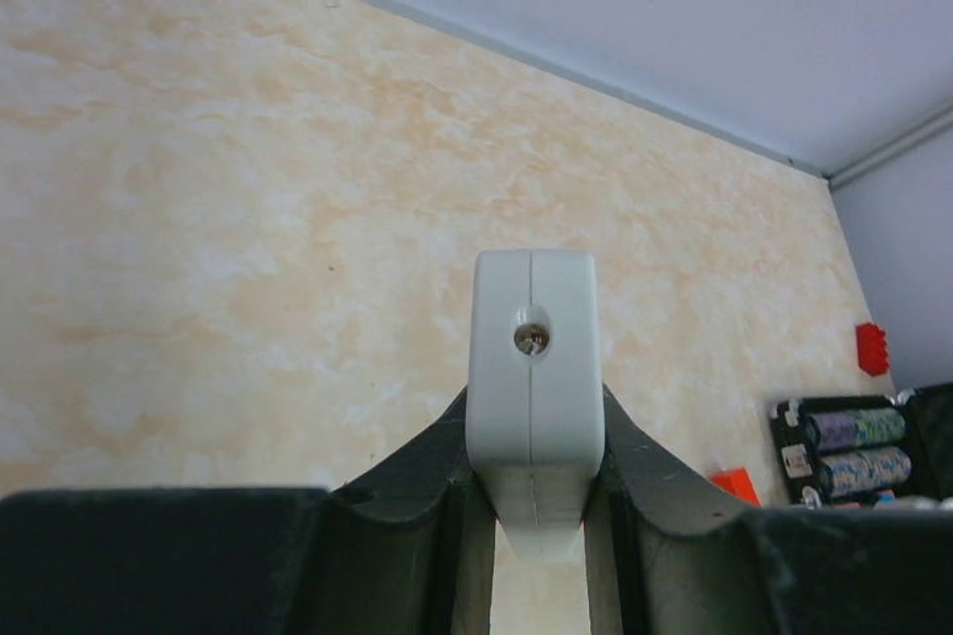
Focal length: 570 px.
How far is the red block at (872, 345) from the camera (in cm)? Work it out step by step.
True span: about 6.9 cm
Opposite edges: (871, 323), (874, 375)
Span in pixels = sqrt((874 - 871)^2 + (375 - 323)^2) = 52 px
Depth = focal length * true span / span in pixels = 570 * 6.9 / 52 = 75.6 cm
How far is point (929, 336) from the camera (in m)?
0.797
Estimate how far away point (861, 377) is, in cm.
72.1
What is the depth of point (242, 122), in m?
0.387
